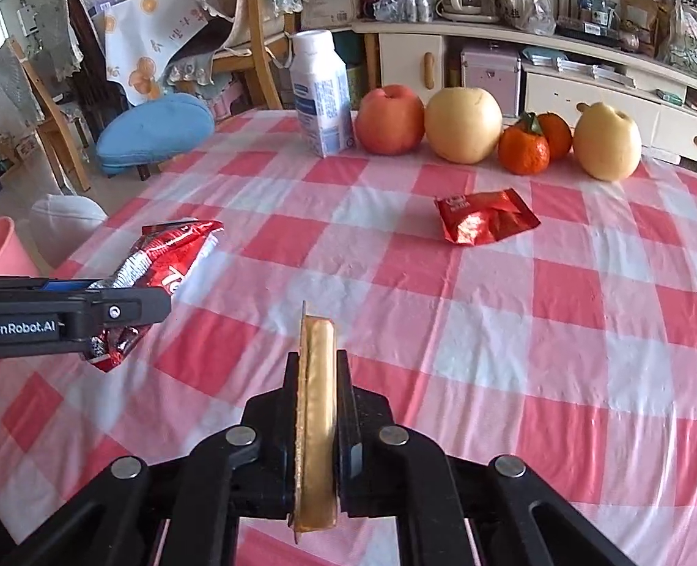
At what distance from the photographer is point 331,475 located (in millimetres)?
81

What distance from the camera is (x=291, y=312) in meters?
0.242

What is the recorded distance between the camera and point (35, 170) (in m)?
1.978

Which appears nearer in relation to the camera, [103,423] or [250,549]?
[250,549]

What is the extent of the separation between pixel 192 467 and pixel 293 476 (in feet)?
0.070

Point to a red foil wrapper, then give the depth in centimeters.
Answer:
[485, 224], 26.6 centimeters

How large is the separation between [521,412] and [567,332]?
66 millimetres

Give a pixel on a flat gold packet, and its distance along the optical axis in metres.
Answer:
(317, 420), 0.090 metres

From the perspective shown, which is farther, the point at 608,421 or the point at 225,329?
the point at 225,329

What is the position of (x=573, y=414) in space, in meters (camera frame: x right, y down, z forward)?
(0.125, 0.073, 0.170)

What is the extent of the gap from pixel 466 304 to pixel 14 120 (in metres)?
3.772

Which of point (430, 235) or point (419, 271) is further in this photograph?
point (430, 235)

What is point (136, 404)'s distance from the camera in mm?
198

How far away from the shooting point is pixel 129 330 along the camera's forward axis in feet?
0.510

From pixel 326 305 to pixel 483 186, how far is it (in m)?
0.191

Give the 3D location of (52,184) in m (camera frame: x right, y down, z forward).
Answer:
(-1.767, -0.582, 1.672)

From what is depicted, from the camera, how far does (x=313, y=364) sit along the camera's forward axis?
102 millimetres

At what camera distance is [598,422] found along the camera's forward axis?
0.535 ft

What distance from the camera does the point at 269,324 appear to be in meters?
0.237
